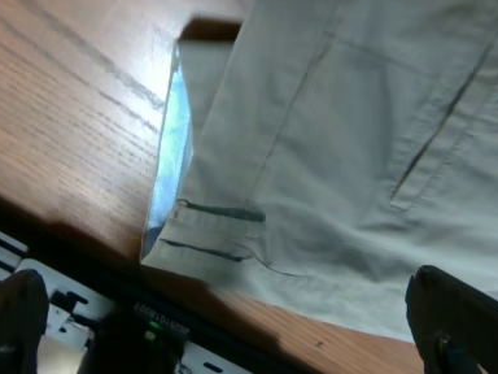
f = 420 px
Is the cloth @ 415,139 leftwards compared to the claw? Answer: Nope
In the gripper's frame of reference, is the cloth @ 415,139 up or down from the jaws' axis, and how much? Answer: Down: 2.4 cm
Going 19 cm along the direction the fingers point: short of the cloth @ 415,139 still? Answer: Nope
